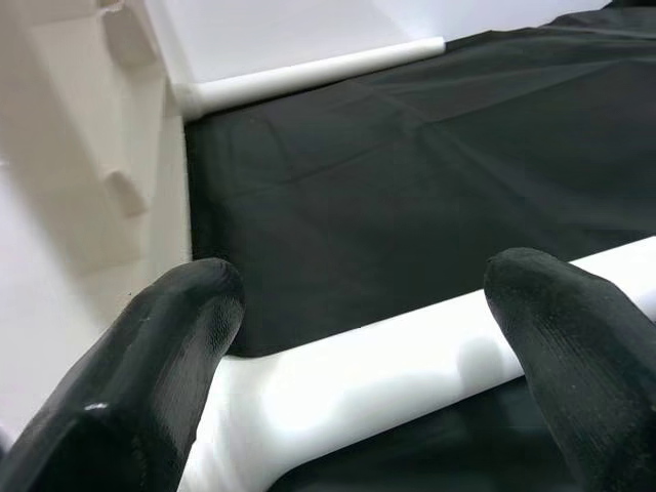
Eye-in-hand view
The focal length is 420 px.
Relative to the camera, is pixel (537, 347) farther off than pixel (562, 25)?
no
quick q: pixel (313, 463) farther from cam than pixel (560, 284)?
yes
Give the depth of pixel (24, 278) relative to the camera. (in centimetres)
9.6
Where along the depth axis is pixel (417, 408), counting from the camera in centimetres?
14.9
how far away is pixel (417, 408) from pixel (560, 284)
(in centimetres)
9.0
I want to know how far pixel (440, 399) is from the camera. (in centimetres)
15.2
